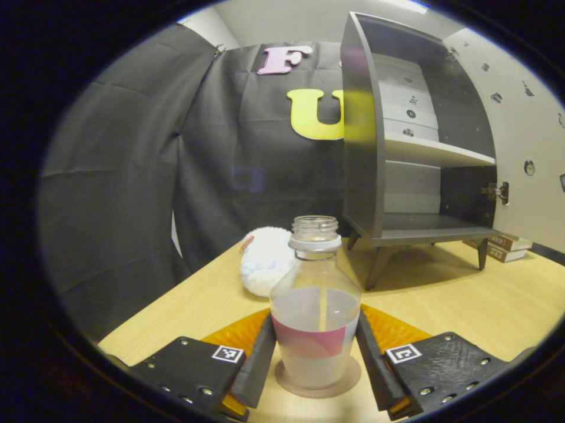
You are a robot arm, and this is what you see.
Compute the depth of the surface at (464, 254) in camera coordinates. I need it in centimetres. 39.8
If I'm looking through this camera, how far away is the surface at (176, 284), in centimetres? 75.1
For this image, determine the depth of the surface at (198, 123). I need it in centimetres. 77.0
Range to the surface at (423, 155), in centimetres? 35.5
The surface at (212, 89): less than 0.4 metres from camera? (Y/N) N.
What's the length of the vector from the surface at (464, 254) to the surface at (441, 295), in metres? 0.322
